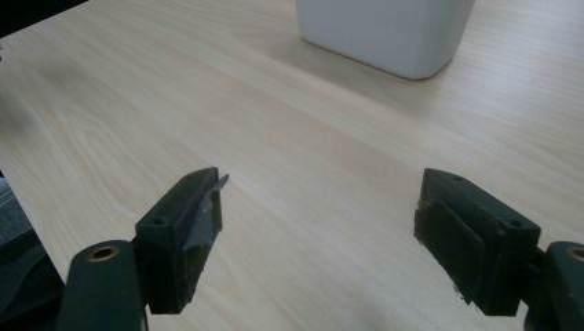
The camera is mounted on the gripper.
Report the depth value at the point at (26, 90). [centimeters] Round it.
31cm.
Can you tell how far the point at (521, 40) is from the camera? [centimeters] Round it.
26cm.
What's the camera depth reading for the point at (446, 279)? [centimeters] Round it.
15cm.
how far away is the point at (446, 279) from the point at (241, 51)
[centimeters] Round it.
27cm.
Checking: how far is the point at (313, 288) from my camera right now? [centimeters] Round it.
15cm.
